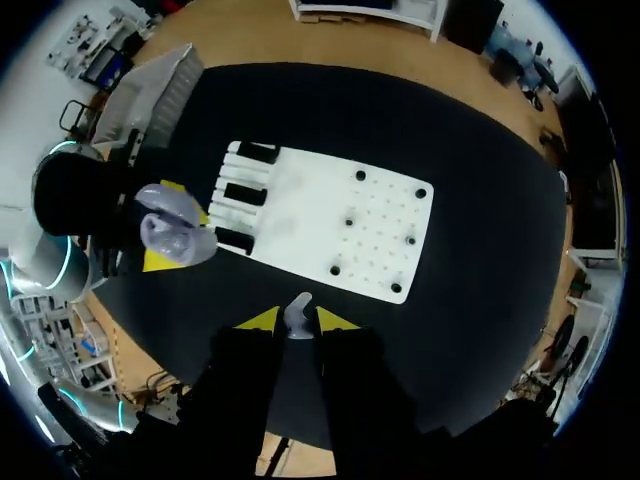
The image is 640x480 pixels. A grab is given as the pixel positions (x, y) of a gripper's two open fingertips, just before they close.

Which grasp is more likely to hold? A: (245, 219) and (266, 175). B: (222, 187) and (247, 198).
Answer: A

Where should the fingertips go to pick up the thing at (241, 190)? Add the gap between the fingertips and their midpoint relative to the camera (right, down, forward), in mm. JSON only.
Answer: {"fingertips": [[246, 212], [255, 181]], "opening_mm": 42, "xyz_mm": [-74, -49, 272]}

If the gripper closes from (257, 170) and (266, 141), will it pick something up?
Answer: Yes

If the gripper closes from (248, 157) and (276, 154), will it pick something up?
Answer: No

